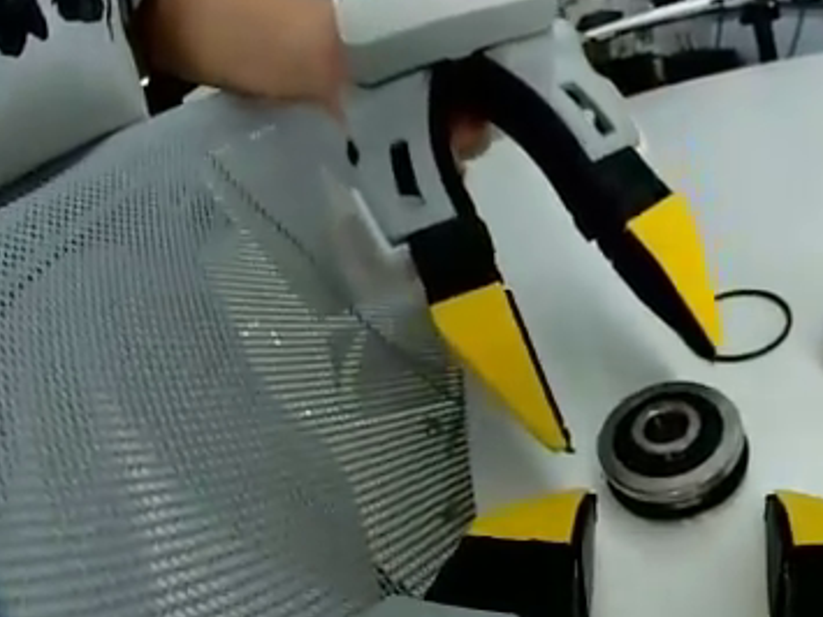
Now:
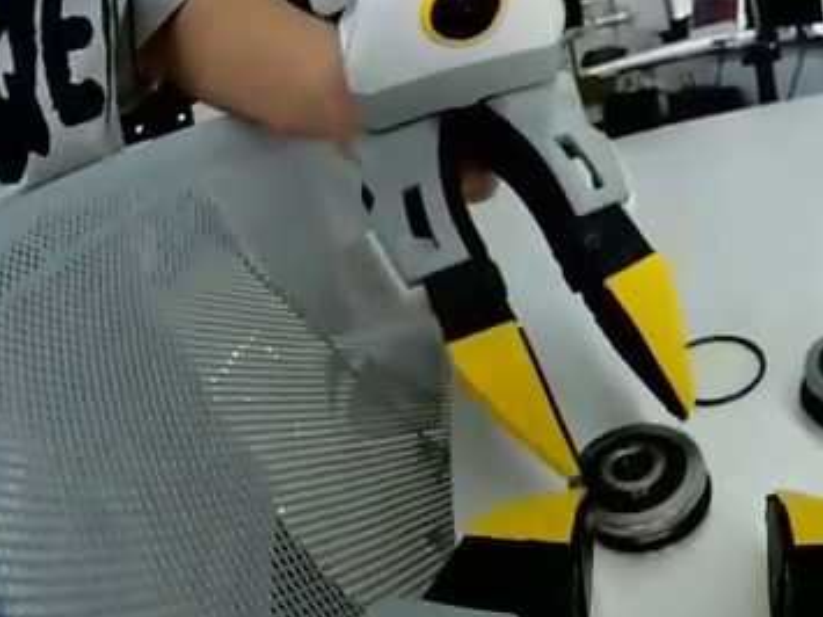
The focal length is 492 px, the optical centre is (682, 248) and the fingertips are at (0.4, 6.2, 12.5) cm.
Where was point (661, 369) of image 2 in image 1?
[693, 316]
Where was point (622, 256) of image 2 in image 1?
[641, 198]
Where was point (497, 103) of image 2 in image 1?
[496, 52]
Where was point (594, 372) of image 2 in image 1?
[612, 327]
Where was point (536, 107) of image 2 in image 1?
[537, 56]
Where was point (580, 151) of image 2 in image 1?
[587, 98]
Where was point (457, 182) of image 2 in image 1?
[447, 138]
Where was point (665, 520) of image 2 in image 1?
[700, 484]
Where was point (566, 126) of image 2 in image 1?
[571, 74]
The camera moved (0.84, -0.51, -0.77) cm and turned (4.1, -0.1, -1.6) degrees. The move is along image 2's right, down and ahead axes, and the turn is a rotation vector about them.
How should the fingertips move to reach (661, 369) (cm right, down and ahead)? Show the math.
In image 1: (693, 316)
Lens distortion: small
Corrected for the turn = (693, 316) rotated by (-4.1, 0.1, 1.6) degrees = (692, 353)
Parallax in x = 692 - 661 = 31 px
Pixels from centre = 692 - 682 = 10 px
Depth = (focal length * move right - pixels from centre * move ahead) / parallax = (492 * 0.84 - 10 * (-0.77)) / 31 = (413.28 - (-7.7)) / 31 = 420.98 / 31 = 13.6 cm
Right of the camera = (x - centre x) * depth / focal length = (661 - 682) * 13.6 / 492 = -0.6 cm
Down from the camera = (y - centre y) * depth / focal length = (369 - 248) * 13.6 / 492 = 3.3 cm
From the fingertips = (right, down, depth) - fingertips = (-0.6, 3.3, 13.6) - (0.4, 6.2, 12.5) = (-1.0, -2.9, 1.1) cm
Would closing now pinch that exact spot? no
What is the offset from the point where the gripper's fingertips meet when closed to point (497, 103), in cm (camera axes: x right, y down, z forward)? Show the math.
In image 1: (496, 52)
Lens distortion: too large to triangulate
Estimated depth: about 14.2 cm
Right of the camera: about -5.8 cm
Down from the camera: about -4.6 cm
From the fingertips = (right, down, depth) - fingertips = (-5.8, -4.6, 14.2) - (0.4, 6.2, 12.5) = (-6.2, -10.8, 1.7) cm
Would closing now pinch that exact spot? no
